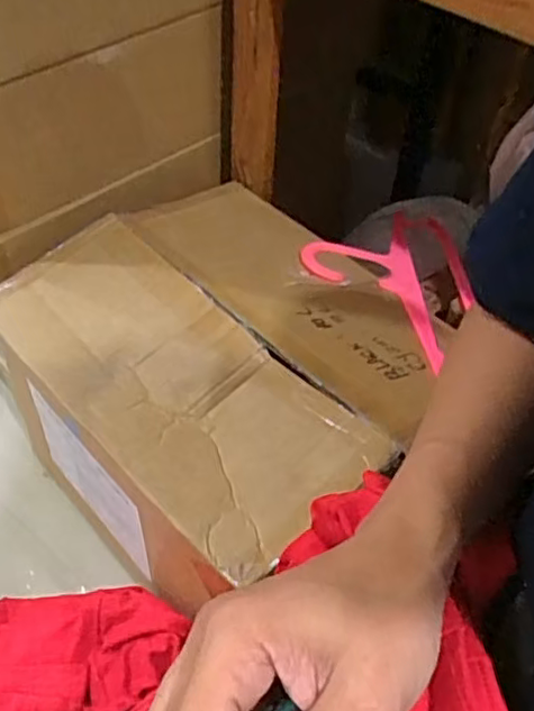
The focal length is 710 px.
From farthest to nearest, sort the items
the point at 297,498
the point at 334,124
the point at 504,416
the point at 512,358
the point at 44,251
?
the point at 334,124
the point at 44,251
the point at 297,498
the point at 512,358
the point at 504,416

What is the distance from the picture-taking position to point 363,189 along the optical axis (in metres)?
1.380

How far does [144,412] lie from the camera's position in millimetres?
629

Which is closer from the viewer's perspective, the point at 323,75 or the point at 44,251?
the point at 44,251

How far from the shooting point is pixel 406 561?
0.271 m

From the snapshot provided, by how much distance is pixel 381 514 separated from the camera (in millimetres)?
299

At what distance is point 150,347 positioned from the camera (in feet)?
2.204

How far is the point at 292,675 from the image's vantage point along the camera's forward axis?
24.2 cm

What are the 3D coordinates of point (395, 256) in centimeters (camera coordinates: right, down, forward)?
(13.7, -10.2, 79.7)

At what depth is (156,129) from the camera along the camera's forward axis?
31.93 inches

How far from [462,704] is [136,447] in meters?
0.368

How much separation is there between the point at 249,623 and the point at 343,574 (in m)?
0.042

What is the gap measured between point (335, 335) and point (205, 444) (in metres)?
0.170

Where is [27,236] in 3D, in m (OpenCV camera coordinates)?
(-0.247, -0.119, 0.732)

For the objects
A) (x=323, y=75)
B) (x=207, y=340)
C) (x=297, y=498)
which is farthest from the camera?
(x=323, y=75)

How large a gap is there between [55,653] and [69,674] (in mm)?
26

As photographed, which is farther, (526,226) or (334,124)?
(334,124)

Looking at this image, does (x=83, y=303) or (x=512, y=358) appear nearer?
(x=512, y=358)

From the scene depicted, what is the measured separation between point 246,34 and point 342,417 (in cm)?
47.7

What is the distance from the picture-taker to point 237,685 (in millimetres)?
236

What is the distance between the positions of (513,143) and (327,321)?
0.776 ft

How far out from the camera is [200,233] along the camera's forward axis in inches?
30.25

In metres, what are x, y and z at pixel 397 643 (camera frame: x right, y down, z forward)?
(0.047, 0.104, 0.246)
